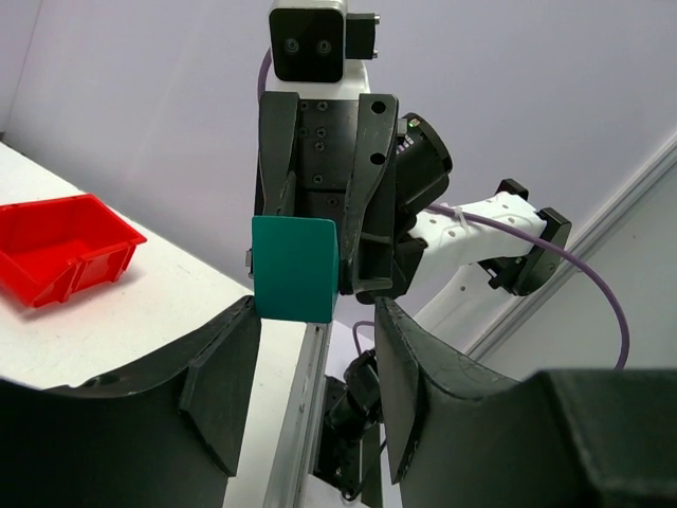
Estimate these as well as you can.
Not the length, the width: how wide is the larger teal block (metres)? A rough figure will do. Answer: 0.03 m
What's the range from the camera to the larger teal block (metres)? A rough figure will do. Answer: 0.13 m
